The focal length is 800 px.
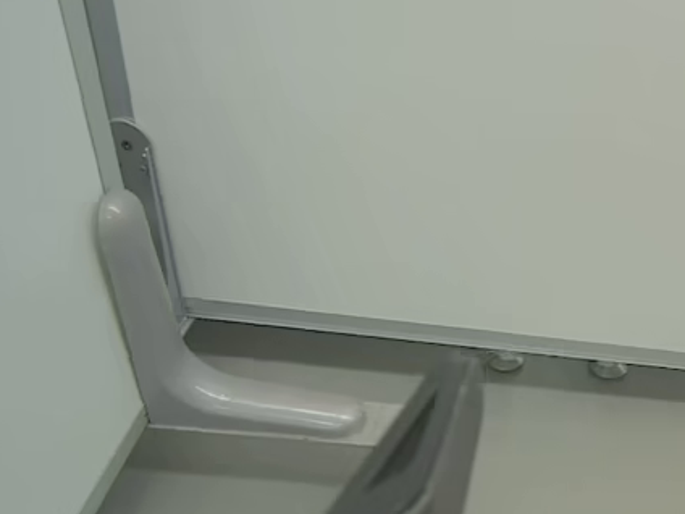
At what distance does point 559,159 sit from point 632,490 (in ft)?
0.98

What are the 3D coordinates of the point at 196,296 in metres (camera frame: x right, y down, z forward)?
(-0.119, 0.036, 0.758)

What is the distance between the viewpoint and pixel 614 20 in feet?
1.78

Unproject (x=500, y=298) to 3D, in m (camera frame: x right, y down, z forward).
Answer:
(0.135, 0.034, 0.693)

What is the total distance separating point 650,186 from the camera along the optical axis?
1.973 ft

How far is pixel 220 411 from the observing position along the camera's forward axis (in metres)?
0.63

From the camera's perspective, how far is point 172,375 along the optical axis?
2.049 ft

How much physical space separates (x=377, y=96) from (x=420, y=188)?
79mm

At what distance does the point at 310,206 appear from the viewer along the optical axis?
68.2 cm

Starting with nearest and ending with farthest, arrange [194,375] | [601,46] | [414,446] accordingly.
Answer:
1. [414,446]
2. [601,46]
3. [194,375]

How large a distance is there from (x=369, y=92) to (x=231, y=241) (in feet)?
0.59

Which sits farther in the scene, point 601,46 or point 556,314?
point 556,314

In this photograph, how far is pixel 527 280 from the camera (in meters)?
0.68

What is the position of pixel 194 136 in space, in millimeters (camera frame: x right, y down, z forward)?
(-103, -89, 669)

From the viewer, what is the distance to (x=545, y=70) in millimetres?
574

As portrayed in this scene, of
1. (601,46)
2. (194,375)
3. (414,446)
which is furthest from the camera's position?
(194,375)

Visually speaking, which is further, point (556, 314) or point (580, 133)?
point (556, 314)

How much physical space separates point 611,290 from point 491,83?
0.684 ft

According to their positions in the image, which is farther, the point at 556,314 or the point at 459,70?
the point at 556,314

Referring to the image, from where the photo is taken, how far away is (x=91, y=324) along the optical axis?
0.56 metres

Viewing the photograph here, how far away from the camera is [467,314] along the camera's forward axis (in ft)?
2.32

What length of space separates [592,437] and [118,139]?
0.46 meters

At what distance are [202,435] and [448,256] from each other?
10.33 inches
